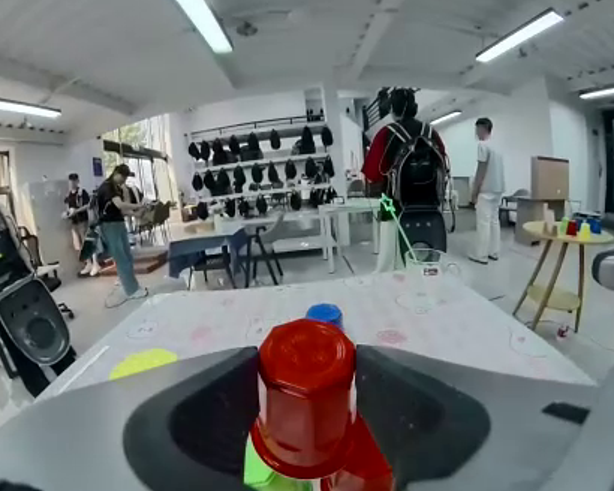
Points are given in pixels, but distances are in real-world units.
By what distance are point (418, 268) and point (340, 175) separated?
2.951 m

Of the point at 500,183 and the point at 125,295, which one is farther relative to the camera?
the point at 125,295

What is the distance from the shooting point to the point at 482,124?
2015 millimetres

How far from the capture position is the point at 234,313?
459 mm

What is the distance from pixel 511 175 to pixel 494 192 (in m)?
2.422

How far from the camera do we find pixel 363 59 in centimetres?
252.3

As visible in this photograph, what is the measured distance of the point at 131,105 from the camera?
9.514ft

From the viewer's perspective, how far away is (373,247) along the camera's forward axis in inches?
133.77

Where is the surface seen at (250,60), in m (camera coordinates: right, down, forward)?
(-0.779, -2.567, 2.562)

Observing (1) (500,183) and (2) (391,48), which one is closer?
(1) (500,183)

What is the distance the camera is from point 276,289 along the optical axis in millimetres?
557

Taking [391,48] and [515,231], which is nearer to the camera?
[391,48]

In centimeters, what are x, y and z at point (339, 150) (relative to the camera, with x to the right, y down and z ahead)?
(46.8, -138.1, 311.8)

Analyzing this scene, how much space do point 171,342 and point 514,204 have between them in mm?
5377

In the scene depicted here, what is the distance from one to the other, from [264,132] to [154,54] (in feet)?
5.623

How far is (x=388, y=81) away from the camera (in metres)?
3.105

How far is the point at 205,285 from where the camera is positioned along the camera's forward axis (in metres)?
2.602

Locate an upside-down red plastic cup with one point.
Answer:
(304, 397)
